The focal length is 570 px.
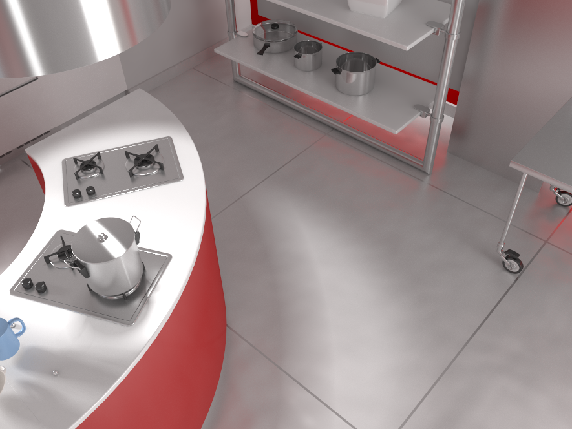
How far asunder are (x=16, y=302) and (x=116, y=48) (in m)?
0.93

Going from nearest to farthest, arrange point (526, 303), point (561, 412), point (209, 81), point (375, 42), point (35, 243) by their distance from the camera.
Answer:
point (35, 243)
point (561, 412)
point (526, 303)
point (375, 42)
point (209, 81)

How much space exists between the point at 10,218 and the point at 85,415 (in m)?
2.18

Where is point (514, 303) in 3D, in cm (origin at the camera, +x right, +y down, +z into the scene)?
(111, 43, 283)

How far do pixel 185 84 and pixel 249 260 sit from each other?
1858 mm

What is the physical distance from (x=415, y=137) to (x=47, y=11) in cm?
291

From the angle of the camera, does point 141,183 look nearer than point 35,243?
No

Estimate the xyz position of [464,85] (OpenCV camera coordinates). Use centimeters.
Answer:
(102, -74, 331)

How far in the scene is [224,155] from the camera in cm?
371

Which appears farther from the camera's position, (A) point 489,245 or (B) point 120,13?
(A) point 489,245

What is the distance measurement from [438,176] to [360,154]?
503 mm

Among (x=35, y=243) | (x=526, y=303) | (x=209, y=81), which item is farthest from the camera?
(x=209, y=81)

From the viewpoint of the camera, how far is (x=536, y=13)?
2.81 meters

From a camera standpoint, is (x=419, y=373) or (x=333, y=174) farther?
(x=333, y=174)

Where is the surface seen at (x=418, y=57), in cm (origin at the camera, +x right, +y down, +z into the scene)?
(81, -96, 350)

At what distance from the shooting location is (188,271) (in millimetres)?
1880

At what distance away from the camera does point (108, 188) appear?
7.14ft

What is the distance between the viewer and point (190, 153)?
2322mm

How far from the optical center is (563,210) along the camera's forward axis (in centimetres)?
327

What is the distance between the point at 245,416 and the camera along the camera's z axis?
2448mm

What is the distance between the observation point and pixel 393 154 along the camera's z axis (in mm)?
3609

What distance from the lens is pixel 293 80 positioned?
3561 mm

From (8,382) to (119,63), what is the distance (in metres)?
2.86
